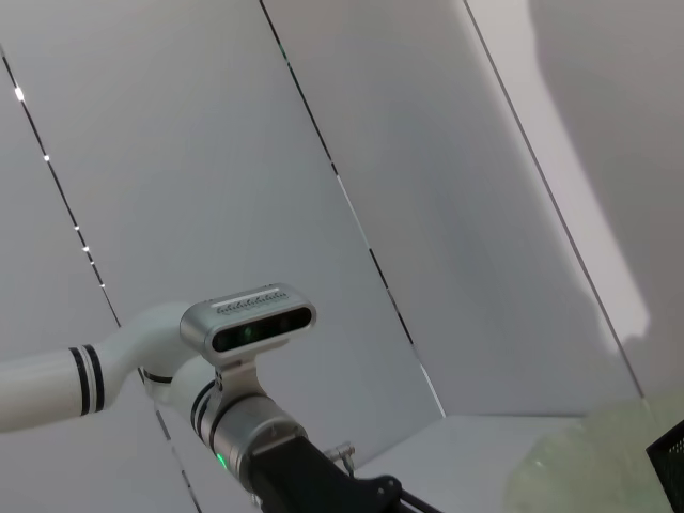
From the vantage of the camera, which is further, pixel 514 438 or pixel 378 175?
pixel 378 175

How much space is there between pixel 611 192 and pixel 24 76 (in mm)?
785

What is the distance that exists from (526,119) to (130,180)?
1.859 feet

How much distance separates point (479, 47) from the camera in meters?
0.725

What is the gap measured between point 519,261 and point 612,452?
264 millimetres

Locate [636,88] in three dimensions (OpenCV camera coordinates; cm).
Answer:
(25.9, -15.3, 58.9)

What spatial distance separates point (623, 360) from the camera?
717mm

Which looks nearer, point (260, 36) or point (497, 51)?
point (497, 51)

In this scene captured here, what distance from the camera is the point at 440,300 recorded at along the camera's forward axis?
37.78 inches

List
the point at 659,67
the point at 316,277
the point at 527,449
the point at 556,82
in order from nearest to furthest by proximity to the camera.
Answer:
the point at 659,67 < the point at 556,82 < the point at 527,449 < the point at 316,277

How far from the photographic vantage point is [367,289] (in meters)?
1.064

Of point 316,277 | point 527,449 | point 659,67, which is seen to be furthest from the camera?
point 316,277

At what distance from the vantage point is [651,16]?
55.4 centimetres

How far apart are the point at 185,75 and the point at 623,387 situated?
75.3 centimetres

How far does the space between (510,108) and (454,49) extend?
101mm

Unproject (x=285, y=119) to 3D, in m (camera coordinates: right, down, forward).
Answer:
(-0.103, -0.227, 1.054)

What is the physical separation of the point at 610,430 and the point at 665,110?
293 millimetres

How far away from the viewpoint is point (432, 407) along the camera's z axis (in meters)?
1.070

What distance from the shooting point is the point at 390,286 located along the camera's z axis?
106.4cm

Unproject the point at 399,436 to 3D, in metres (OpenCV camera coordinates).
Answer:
(0.080, 0.287, 1.043)

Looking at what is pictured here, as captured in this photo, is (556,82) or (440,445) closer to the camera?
(556,82)

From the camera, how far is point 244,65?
1041 mm

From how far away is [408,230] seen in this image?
37.88 inches
